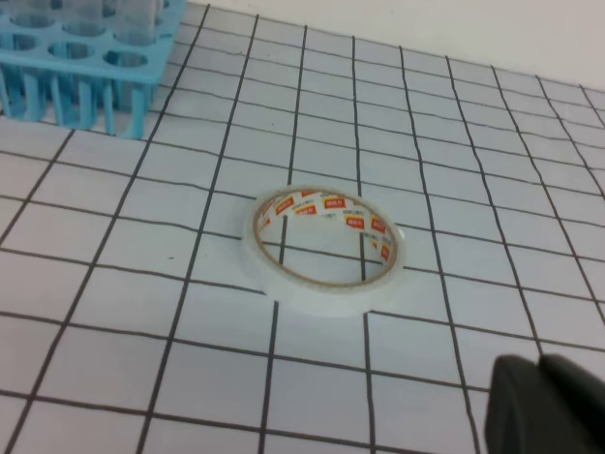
### Which is more close to camera, the spot at pixel column 112, row 189 or the spot at pixel column 432, row 396? Answer in a sentence.
In this photo, of the spot at pixel column 112, row 189 and the spot at pixel column 432, row 396, the one closer to the camera is the spot at pixel column 432, row 396.

### Which is more close to camera, the spot at pixel column 193, row 92 or the spot at pixel column 42, row 374? Answer in a sentence.
In this photo, of the spot at pixel column 193, row 92 and the spot at pixel column 42, row 374, the one closer to the camera is the spot at pixel column 42, row 374.

### Which is more close to camera, the spot at pixel column 396, row 402 or the spot at pixel column 426, row 245? Answer in a sentence.
In this photo, of the spot at pixel column 396, row 402 and the spot at pixel column 426, row 245, the one closer to the camera is the spot at pixel column 396, row 402.

